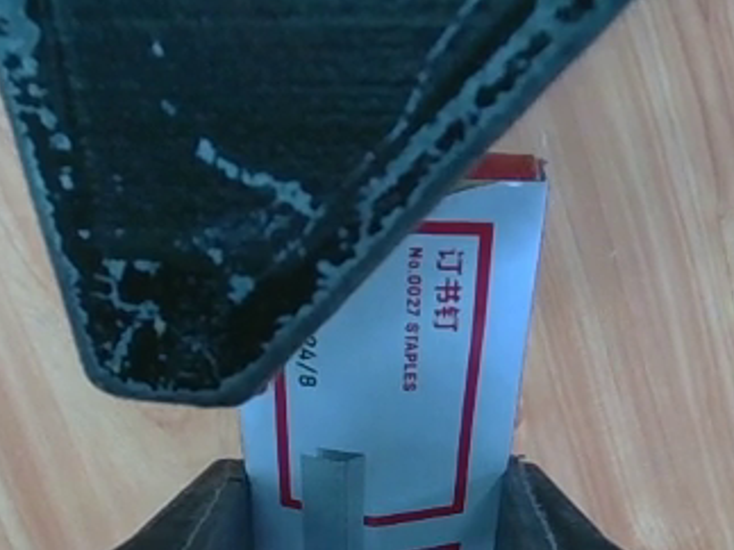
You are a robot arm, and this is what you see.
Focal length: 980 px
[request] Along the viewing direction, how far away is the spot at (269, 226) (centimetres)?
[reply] 5.8 cm
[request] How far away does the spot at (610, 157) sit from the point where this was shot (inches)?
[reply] 12.0 in
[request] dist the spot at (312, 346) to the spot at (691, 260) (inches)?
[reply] 8.7 in
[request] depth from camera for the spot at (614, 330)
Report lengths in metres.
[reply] 0.305 m
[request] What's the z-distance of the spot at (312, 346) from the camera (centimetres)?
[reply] 12.3 cm
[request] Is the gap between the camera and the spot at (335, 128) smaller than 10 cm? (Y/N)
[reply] Y
